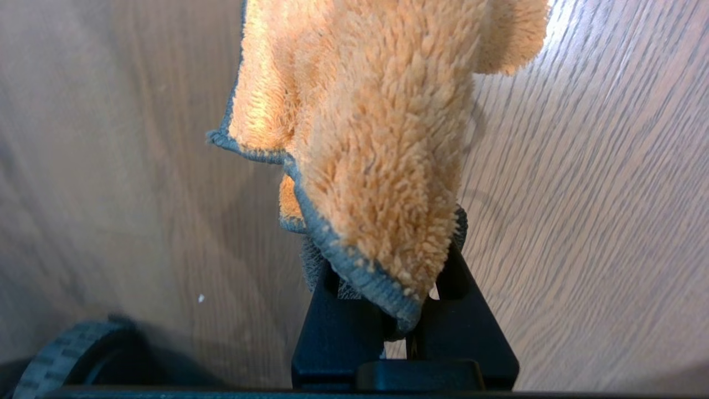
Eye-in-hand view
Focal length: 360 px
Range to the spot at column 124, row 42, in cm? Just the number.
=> 29.4
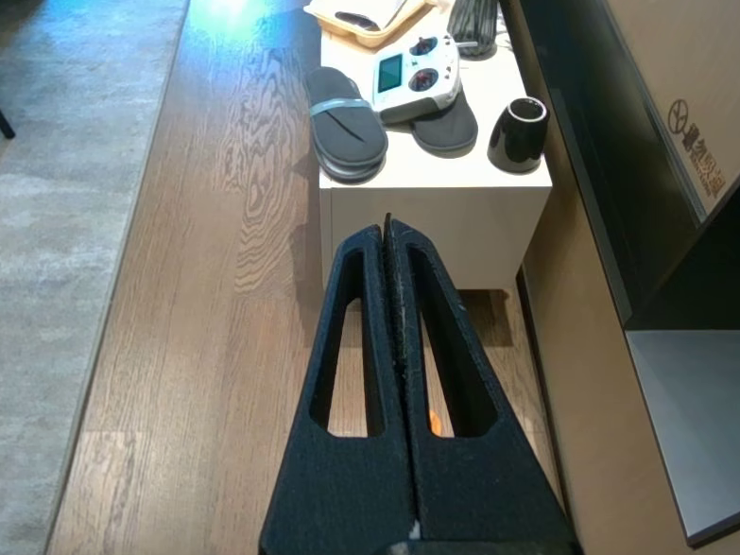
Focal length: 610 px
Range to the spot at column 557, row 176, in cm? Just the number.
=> 115.2
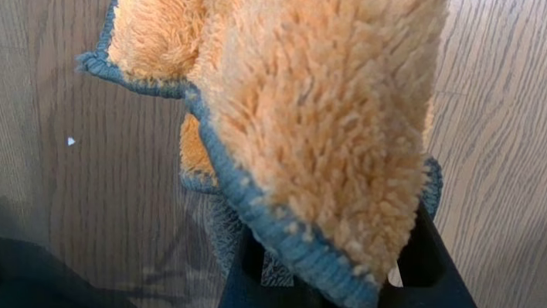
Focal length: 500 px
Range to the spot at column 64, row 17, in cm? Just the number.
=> 41.3
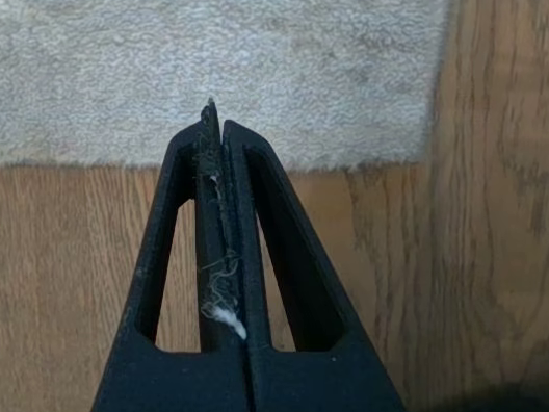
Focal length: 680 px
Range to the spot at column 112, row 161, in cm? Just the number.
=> 44.9
